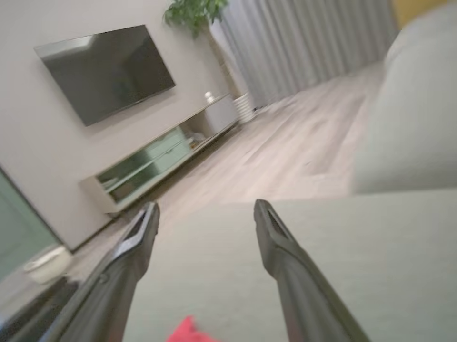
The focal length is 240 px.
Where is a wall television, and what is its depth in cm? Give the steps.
Position in the image: (108, 71)
Edges: (90, 35), (124, 109)
Span in pixels = sqrt((124 - 90)**2 + (109 - 35)**2) = 81 px
True span ~ 72.0 cm
Distance = focal length * true span / span in pixels = 240 * 72.0 / 81 = 213.3 cm
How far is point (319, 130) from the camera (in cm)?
165.2
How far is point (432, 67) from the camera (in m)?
0.602
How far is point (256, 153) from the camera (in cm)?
191.0
